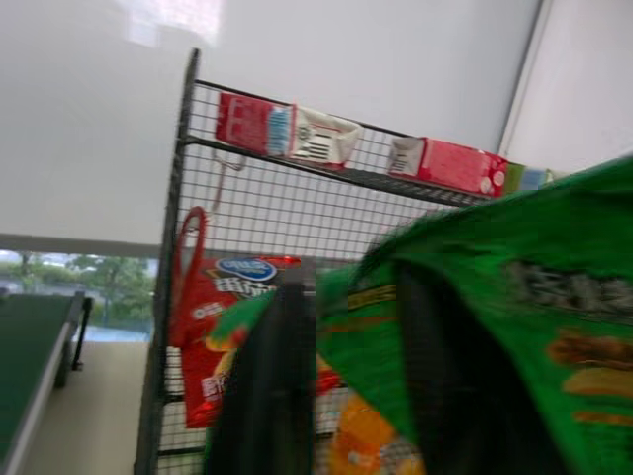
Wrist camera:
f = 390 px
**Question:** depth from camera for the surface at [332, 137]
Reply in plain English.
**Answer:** The camera is 12 in from the surface at [332, 137].

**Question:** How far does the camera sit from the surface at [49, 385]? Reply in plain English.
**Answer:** Somewhere near 16 in.

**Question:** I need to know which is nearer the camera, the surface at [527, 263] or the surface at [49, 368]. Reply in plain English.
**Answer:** The surface at [527, 263] is closer to the camera.

